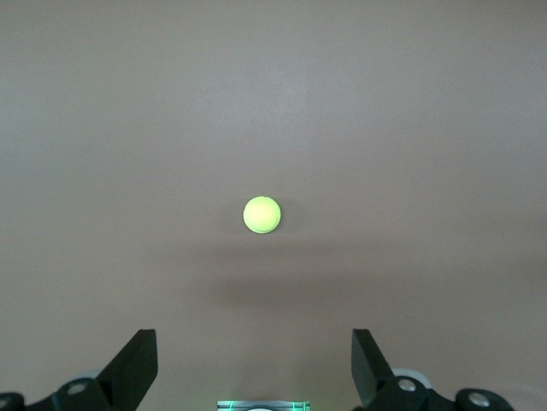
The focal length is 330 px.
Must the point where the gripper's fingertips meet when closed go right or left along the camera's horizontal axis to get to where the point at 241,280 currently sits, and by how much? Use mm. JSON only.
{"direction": "left", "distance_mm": 57}

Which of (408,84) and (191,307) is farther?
(191,307)

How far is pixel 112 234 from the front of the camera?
2.069ft

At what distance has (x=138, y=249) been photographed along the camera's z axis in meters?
0.635

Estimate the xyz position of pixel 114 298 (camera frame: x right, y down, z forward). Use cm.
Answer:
(-31.9, 17.6, 65.1)

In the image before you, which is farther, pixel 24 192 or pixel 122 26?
pixel 24 192

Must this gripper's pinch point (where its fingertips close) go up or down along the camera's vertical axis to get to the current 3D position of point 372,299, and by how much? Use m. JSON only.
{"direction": "down", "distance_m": 0.113}

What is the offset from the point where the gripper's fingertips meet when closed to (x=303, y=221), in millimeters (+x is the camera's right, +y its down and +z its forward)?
(62, -40, 460)

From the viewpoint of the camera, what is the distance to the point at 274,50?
1.890 ft

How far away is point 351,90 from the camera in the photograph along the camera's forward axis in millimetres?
585

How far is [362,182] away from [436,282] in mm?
246

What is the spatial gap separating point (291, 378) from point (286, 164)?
1.421ft

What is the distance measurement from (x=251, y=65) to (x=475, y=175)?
1.487 feet

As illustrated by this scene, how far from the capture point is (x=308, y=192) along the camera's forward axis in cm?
61.5

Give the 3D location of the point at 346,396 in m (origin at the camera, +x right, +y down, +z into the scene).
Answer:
(0.145, 0.385, 0.679)

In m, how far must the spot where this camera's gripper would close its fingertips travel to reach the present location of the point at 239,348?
0.550

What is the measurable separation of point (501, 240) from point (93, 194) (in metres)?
0.777

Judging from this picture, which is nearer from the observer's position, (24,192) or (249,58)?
(249,58)

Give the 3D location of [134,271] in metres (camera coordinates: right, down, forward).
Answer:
(-0.275, 0.120, 0.642)

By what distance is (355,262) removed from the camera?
24.98 inches

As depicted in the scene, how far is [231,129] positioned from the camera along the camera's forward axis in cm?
59.8

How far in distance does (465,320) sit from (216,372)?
1.672ft

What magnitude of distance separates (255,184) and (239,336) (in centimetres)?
30.4

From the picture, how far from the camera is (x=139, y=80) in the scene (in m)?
0.586

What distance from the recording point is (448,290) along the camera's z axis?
0.641 meters
